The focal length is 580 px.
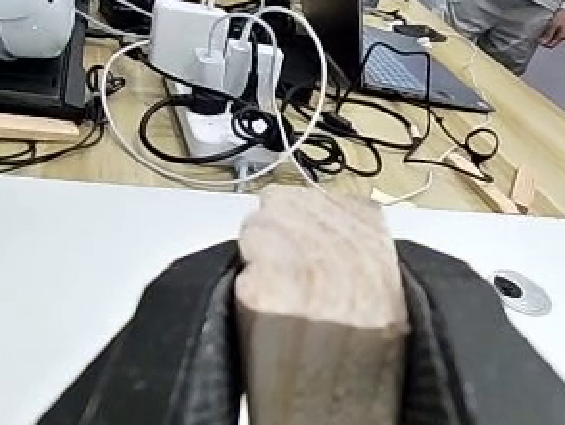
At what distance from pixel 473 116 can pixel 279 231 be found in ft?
2.701

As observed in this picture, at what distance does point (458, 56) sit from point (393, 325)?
43.64 inches

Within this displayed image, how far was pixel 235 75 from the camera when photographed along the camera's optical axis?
60.2 cm

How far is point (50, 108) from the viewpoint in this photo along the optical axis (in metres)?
0.546

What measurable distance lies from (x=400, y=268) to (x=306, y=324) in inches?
0.67

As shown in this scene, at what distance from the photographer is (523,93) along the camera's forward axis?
3.305ft

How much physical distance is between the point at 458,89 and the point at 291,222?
0.876 metres

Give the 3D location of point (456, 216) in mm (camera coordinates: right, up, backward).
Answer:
(174, -4, -571)

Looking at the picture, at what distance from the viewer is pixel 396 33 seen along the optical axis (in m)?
1.075

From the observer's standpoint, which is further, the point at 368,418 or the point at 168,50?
the point at 168,50

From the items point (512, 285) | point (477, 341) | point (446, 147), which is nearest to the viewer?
point (477, 341)

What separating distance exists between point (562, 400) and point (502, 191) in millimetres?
643

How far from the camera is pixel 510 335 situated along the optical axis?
2.56 inches

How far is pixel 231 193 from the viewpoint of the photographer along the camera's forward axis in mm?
530

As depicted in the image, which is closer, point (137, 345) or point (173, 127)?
point (137, 345)

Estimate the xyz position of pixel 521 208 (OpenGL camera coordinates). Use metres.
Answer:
(0.267, 0.005, -0.632)

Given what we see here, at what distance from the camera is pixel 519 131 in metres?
0.838

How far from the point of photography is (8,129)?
0.509m

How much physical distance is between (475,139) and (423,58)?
0.276m

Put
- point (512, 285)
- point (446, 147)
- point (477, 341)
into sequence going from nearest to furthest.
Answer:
point (477, 341)
point (512, 285)
point (446, 147)

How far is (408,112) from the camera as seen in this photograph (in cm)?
79.5

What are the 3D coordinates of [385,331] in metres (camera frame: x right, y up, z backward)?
(0.013, -0.015, -0.072)
